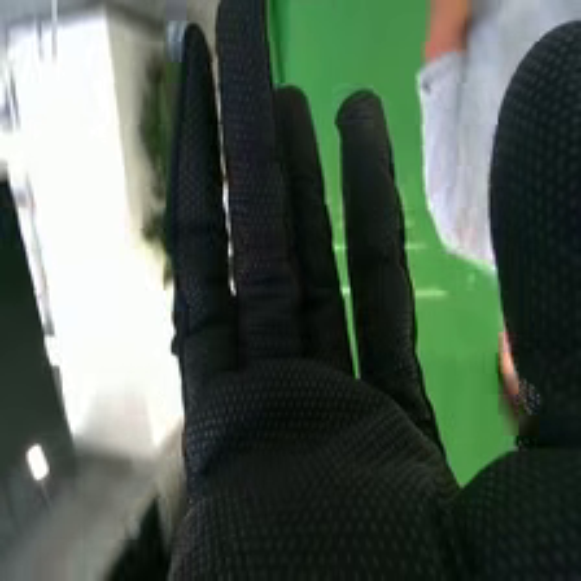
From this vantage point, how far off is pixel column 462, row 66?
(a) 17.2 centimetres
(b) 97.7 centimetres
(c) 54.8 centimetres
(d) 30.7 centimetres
c

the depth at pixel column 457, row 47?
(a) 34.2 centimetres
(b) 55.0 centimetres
b

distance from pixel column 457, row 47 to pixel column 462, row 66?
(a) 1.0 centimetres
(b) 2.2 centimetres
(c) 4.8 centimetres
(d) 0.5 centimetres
b

